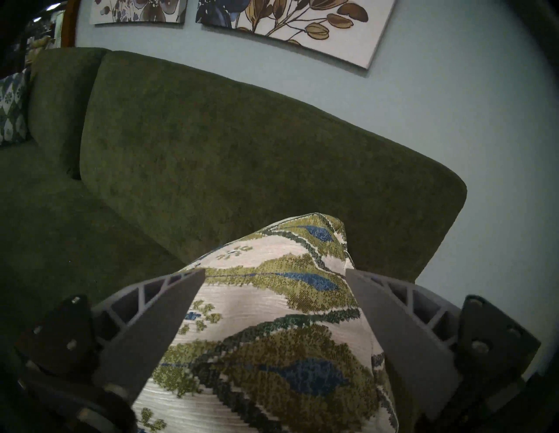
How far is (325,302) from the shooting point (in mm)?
155

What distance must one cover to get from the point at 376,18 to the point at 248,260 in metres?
0.66

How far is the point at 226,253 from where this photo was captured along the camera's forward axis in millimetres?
223

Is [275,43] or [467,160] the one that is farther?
[275,43]

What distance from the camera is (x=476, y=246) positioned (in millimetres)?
625

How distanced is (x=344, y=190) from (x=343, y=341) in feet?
0.86

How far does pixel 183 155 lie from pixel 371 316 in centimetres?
45.5

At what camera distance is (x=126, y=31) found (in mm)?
775

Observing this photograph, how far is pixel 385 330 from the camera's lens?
0.249 feet

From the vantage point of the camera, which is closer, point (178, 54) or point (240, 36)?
point (240, 36)

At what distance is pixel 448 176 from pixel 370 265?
0.674ft

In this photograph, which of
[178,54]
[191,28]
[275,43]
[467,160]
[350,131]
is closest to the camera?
[350,131]

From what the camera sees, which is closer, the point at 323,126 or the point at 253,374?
the point at 253,374

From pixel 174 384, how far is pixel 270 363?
5.2cm

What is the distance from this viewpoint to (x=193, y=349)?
0.11m

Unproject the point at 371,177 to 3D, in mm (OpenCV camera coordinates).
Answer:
(158, -61, 342)

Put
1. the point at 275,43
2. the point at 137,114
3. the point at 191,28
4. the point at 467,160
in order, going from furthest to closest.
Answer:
1. the point at 191,28
2. the point at 275,43
3. the point at 467,160
4. the point at 137,114

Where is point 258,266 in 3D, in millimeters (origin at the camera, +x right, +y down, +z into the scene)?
(-15, 45, 183)

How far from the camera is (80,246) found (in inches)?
18.60

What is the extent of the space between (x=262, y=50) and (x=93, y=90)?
540mm

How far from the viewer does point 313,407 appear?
0.300ft

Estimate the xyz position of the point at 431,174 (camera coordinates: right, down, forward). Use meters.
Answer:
(0.262, -0.067, 0.330)

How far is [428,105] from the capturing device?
51.3 centimetres
